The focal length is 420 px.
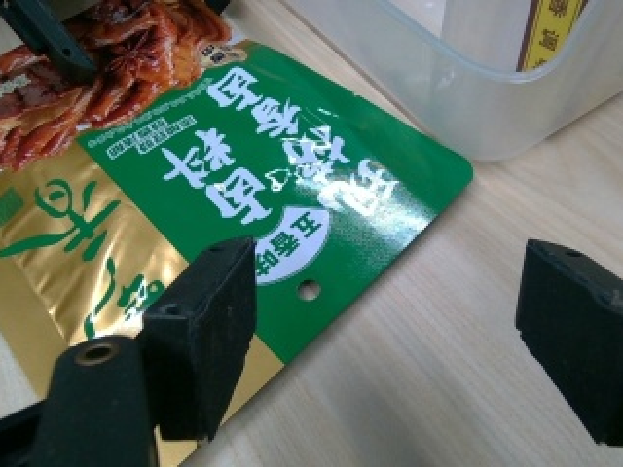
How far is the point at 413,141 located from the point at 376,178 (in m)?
0.025

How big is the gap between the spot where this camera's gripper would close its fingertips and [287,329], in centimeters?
4.6

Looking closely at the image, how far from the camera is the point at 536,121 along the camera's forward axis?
0.144 m

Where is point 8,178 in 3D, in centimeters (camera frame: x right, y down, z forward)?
(-12.4, -2.3, 18.4)

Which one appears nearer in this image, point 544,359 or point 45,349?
point 544,359

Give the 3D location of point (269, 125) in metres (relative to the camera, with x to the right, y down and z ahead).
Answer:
(-0.018, -0.047, 0.184)

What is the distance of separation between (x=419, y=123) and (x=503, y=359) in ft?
0.335

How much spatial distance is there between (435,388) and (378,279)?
0.041 metres

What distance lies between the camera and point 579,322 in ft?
0.238

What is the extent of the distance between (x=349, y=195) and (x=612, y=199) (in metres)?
0.102

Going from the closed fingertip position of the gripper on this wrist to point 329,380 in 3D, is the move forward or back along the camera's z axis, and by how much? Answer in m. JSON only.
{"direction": "forward", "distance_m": 0.021}

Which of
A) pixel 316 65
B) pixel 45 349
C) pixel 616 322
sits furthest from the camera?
pixel 316 65

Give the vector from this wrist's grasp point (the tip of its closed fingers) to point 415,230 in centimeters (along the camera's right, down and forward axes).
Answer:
(2.0, -0.8, 4.2)

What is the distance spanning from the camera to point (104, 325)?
0.147 meters

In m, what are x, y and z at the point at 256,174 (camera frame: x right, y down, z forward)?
(-0.022, -0.024, 0.171)

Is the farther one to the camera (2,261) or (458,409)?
(2,261)

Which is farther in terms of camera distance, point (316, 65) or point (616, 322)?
point (316, 65)

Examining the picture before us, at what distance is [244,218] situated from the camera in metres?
0.162

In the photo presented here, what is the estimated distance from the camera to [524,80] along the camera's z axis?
12.4 cm

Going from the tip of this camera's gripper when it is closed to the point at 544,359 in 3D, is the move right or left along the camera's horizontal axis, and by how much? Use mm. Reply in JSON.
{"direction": "right", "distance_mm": 31}

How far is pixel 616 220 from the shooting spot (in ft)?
0.491

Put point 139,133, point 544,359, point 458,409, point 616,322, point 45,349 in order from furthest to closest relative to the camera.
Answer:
point 139,133
point 45,349
point 458,409
point 544,359
point 616,322

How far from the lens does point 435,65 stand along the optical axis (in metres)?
0.145

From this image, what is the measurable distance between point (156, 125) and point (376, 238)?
109 millimetres

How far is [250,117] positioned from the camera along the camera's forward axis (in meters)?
0.188

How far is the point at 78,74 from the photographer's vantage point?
0.202 metres

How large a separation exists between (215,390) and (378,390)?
7.0 centimetres
